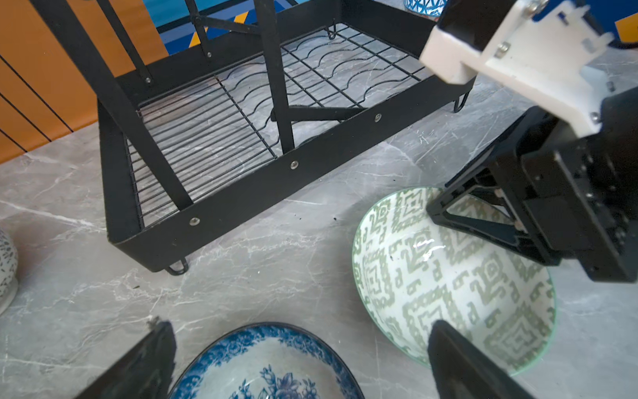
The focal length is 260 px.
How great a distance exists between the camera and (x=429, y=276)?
0.216 m

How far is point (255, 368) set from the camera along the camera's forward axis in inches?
7.12

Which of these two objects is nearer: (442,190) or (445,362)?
(445,362)

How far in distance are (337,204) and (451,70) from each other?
0.157 metres

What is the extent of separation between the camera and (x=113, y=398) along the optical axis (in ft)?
0.200

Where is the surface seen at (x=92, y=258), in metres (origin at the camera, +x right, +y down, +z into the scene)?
(-0.238, 0.058, 0.265)

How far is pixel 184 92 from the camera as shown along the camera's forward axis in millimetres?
401

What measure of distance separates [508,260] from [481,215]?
3.3cm

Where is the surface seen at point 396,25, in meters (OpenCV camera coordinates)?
(0.111, -0.237, 0.377)

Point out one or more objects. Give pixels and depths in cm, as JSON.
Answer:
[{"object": "floral bowl", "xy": [263, 383], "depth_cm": 18.3}]

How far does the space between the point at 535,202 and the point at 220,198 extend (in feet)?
0.666

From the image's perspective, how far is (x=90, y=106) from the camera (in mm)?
425

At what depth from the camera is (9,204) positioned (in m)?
0.319

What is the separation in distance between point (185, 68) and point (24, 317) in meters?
0.336

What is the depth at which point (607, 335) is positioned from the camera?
7.86 inches

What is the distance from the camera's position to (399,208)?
21.7 centimetres

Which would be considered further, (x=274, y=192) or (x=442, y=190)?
(x=274, y=192)

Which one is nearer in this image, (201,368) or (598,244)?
(598,244)
